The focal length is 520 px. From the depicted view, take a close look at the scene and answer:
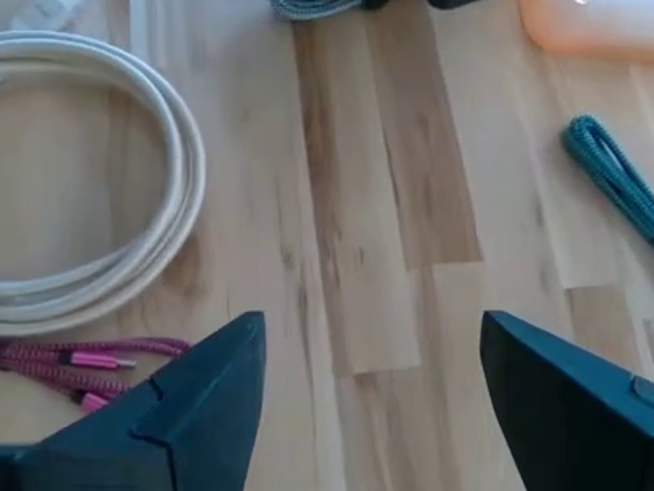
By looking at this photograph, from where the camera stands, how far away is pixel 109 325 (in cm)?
23.6

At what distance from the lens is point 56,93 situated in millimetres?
263

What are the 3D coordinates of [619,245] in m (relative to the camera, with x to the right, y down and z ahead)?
(0.171, 0.000, 0.298)

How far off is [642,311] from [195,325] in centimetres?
24.4

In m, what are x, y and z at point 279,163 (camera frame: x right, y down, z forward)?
(-0.025, -0.043, 0.273)

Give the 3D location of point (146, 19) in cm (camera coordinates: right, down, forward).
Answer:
(-10.0, -12.5, 28.5)

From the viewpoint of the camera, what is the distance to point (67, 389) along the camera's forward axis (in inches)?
8.76

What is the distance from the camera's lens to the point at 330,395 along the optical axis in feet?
0.799

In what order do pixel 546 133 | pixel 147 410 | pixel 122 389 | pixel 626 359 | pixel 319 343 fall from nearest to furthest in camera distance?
pixel 147 410 → pixel 122 389 → pixel 319 343 → pixel 626 359 → pixel 546 133

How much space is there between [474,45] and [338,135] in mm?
114

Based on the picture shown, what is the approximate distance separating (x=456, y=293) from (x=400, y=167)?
7.5 centimetres

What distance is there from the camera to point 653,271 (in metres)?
0.296

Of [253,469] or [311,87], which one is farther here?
[311,87]

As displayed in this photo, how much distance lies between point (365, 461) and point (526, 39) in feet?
0.905

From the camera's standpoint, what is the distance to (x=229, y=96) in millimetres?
280

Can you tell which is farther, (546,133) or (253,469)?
(546,133)

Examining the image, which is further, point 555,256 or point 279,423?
point 555,256

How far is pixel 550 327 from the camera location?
0.274 m

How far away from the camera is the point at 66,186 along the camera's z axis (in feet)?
0.820

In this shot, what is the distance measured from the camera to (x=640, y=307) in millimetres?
288

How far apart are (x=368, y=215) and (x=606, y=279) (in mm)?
142

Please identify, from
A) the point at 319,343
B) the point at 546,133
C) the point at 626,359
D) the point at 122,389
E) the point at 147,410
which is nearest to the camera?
the point at 147,410

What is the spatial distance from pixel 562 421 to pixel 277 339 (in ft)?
0.598
